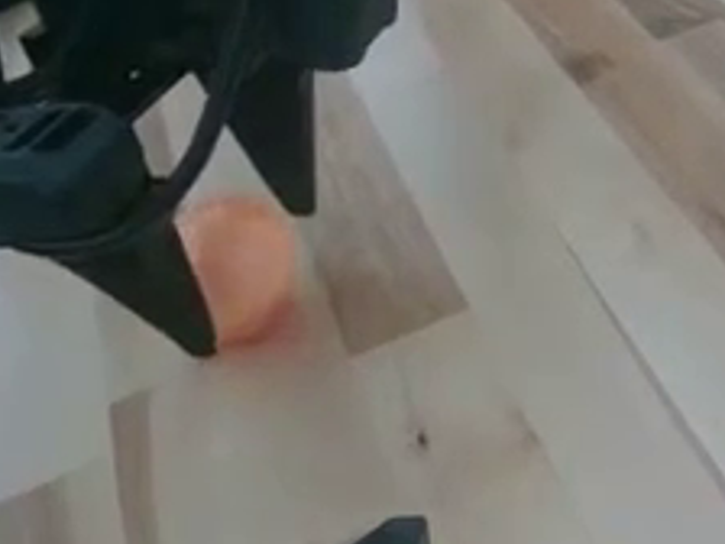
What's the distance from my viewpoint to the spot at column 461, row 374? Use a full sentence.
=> The spot at column 461, row 374 lies at roughly 356 mm from the camera.
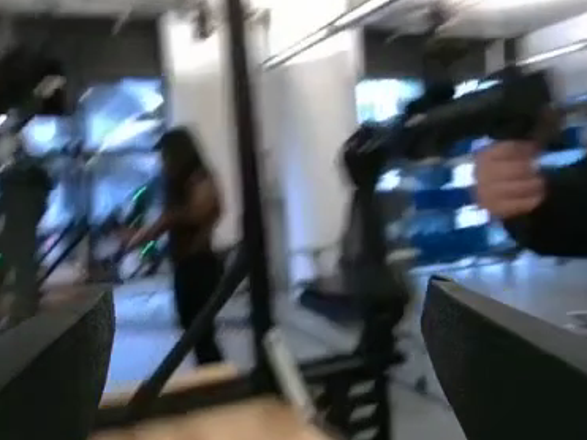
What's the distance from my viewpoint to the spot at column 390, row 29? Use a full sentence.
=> The spot at column 390, row 29 lies at roughly 5409 mm from the camera.
